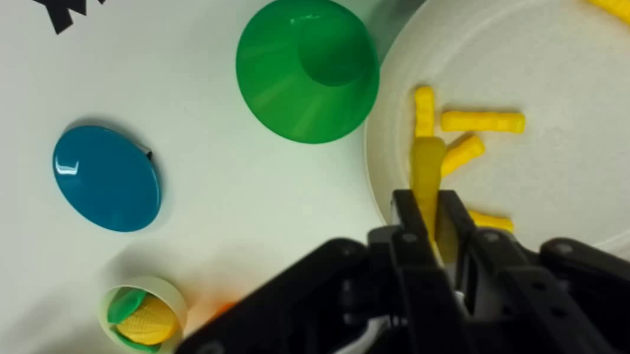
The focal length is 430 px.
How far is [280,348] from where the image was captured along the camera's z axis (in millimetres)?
90

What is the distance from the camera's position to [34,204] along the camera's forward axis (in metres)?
0.416

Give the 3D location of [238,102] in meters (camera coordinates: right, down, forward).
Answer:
(-0.057, -0.056, 0.329)

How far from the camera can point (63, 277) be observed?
450mm

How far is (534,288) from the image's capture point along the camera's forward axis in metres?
0.095

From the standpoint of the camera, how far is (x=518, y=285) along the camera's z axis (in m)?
0.096

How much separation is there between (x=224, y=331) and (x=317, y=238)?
275 mm

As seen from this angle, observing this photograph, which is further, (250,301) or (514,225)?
(514,225)

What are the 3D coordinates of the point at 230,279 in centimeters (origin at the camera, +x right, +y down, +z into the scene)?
(-7.7, 9.3, 40.5)

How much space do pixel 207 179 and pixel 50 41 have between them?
0.156 meters

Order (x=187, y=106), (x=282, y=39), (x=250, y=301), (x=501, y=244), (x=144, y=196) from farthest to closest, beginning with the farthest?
(x=144, y=196), (x=187, y=106), (x=282, y=39), (x=501, y=244), (x=250, y=301)

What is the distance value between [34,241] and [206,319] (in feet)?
0.594

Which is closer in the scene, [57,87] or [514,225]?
[514,225]

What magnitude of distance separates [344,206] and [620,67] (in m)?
0.209

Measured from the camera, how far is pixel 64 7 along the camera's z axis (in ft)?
1.075

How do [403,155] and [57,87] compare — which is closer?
[403,155]

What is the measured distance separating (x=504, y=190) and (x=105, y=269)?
368 millimetres

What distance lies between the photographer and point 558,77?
0.267 m

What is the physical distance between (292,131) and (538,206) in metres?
0.189

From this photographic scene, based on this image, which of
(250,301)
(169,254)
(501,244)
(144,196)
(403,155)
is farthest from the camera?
(169,254)

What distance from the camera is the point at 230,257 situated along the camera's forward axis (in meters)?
0.395

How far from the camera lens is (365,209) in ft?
1.131

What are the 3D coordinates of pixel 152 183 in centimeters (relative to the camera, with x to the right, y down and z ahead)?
(-13.3, 0.5, 36.7)
